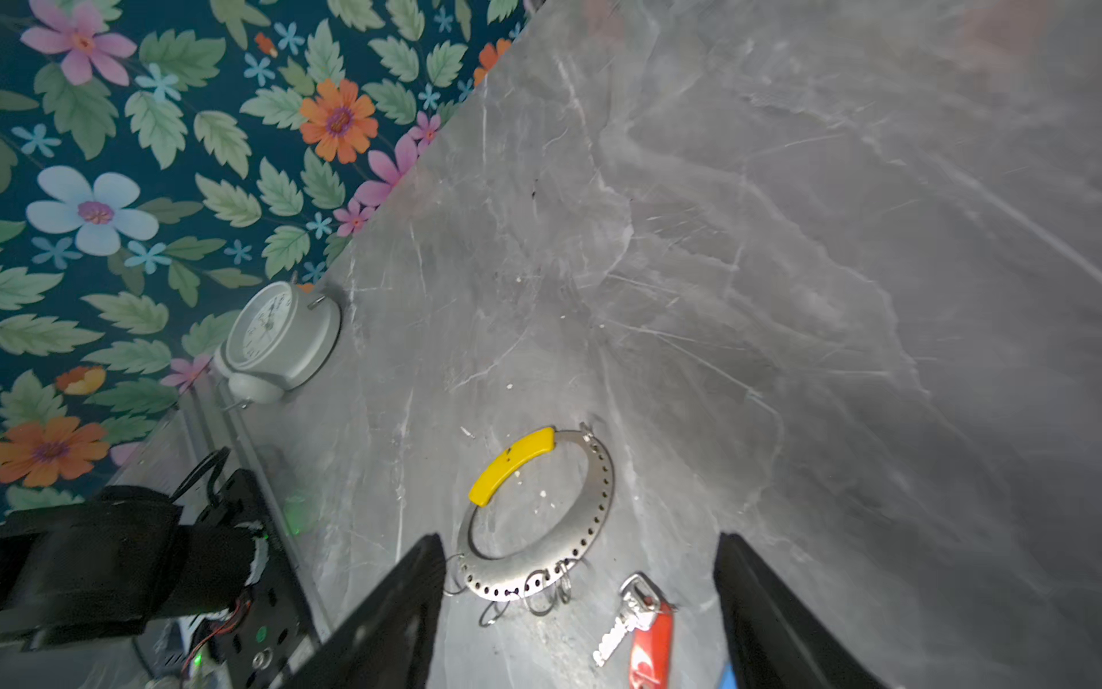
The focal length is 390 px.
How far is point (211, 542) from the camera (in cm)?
31.8
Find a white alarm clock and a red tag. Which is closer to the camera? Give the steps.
White alarm clock: pixel (279, 334), depth ≈ 40.9 cm
Red tag: pixel (652, 641), depth ≈ 22.3 cm
Compare the depths: 22.3 < 40.9
Answer: red tag
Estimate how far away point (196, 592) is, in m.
0.302
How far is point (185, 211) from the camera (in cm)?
46.9
